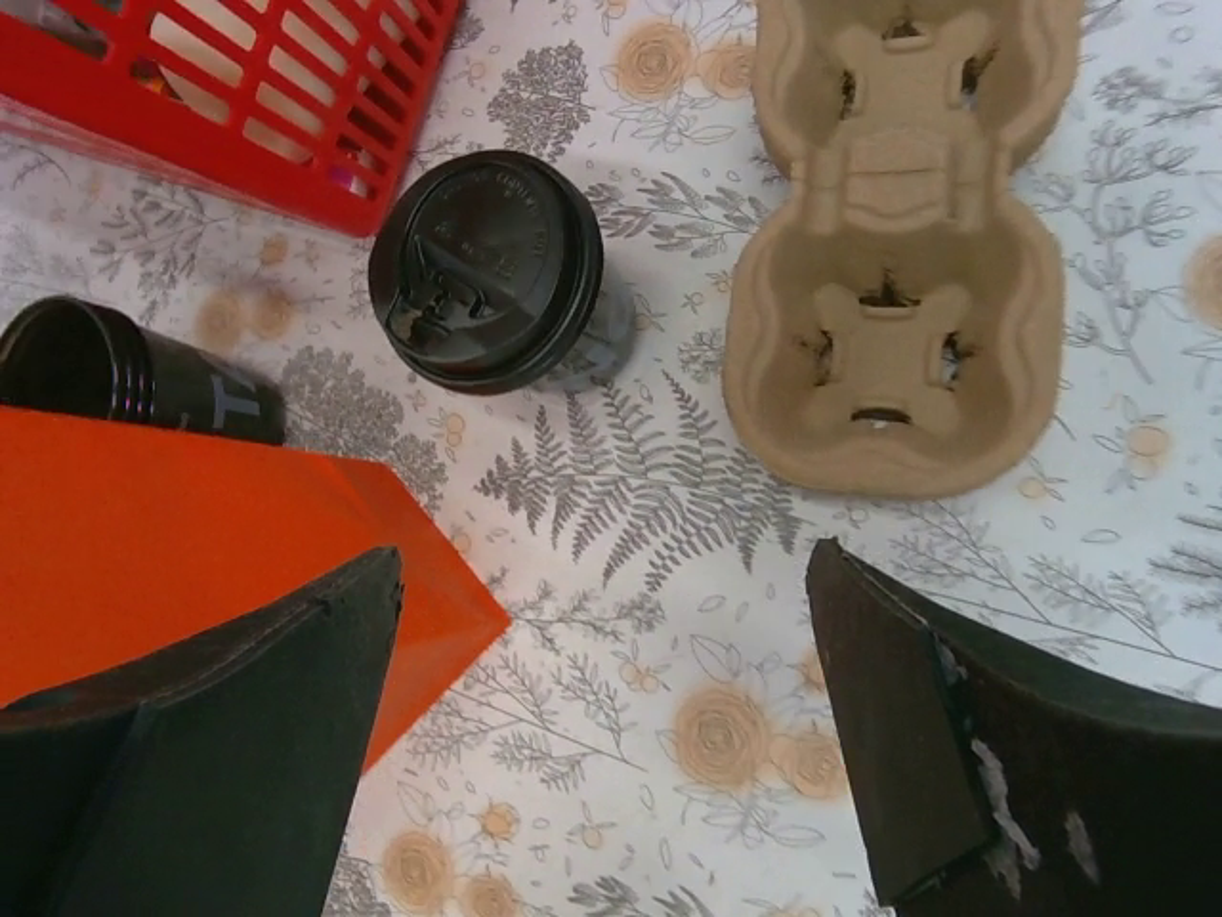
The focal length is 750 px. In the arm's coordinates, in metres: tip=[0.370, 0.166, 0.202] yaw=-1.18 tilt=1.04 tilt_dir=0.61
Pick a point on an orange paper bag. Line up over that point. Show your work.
Orange paper bag: pixel (146, 535)
Going straight down, the gripper lands at: (760, 562)
Error right in the picture ≈ -0.162 m
Error up in the picture ≈ 0.007 m
Picture right, in the arm's axes = (cos(yaw), sin(yaw)) = (cos(-1.18), sin(-1.18)) = (0.381, -0.925)
Picture up, in the arm's axes = (-sin(yaw), cos(yaw)) = (0.925, 0.381)
Move = error right × picture right + error up × picture up = -0.162 × (0.381, -0.925) + 0.007 × (0.925, 0.381) = (-0.055, 0.153) m
New position = tip + move = (0.370, 0.166) + (-0.055, 0.153) = (0.315, 0.319) m
Distance to move = √((-0.055)² + 0.153²) = 0.163 m
Lined up before the move (within 0.02 m)? 0.163 ≥ 0.02, so no
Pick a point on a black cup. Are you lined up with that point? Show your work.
Black cup: pixel (79, 358)
Going straight down, the gripper lands at: (760, 562)
Error right in the picture ≈ -0.311 m
Error up in the picture ≈ 0.098 m
Picture right, in the arm's axes = (cos(yaw), sin(yaw)) = (cos(-1.18), sin(-1.18)) = (0.381, -0.925)
Picture up, in the arm's axes = (-sin(yaw), cos(yaw)) = (0.925, 0.381)
Move = error right × picture right + error up × picture up = -0.311 × (0.381, -0.925) + 0.098 × (0.925, 0.381) = (-0.028, 0.325) m
New position = tip + move = (0.370, 0.166) + (-0.028, 0.325) = (0.342, 0.491) m
Distance to move = √((-0.028)² + 0.325²) = 0.326 m
Lined up (within 0.02 m)? 0.326 ≥ 0.02, so no
